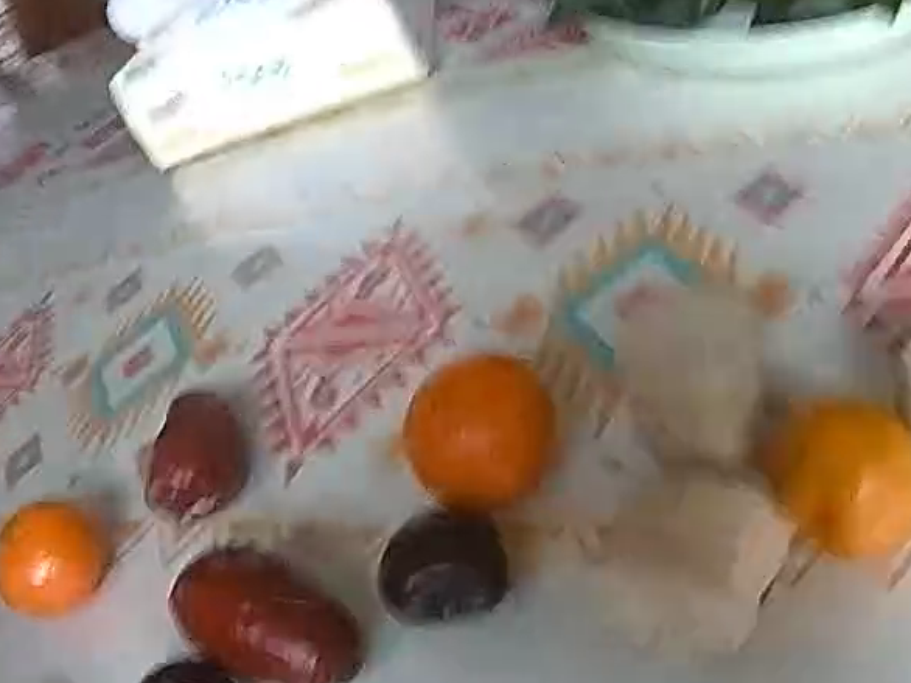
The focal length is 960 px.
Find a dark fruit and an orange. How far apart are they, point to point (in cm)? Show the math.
Dark fruit: pixel (445, 570), depth ≈ 19.4 cm
Orange: pixel (479, 422), depth ≈ 20.5 cm
Gap across the image ≈ 3.2 cm
Depth gap = 20.5 - 19.4 = 1.1 cm
Distance = √(gap across the image² + depth gap²) = √(3.2² + 1.1²) = 3.4 cm
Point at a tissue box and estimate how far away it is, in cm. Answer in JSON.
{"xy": [238, 70], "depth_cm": 38.2}
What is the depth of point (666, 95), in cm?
30.6
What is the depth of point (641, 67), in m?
0.325
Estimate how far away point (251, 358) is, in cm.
30.7
